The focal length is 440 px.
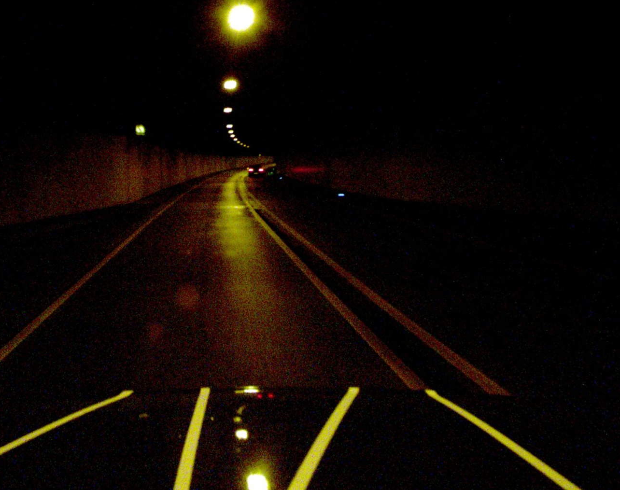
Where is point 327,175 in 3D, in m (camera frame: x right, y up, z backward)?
(1.02, 4.00, -26.31)

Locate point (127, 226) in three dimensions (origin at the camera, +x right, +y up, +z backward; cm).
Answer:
(-495, 40, -1153)

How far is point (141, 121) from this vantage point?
57.8 feet

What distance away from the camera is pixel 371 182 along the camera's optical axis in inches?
738

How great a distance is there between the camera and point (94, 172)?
13007 mm

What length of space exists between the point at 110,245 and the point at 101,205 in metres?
5.38

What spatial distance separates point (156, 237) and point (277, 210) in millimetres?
5405

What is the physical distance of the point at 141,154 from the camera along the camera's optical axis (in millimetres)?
17893

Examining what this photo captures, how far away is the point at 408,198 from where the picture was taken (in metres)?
16.3

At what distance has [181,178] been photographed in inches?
1291

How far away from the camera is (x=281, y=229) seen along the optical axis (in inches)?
428

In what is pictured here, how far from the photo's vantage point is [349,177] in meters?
21.9

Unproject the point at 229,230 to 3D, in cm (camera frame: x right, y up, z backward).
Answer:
(-193, 31, -1070)

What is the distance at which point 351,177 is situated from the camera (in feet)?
70.2

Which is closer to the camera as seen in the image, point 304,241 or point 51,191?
point 304,241

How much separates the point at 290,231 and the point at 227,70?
272 inches

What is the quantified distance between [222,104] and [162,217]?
11.6m

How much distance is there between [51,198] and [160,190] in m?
12.6

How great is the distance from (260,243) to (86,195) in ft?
22.9
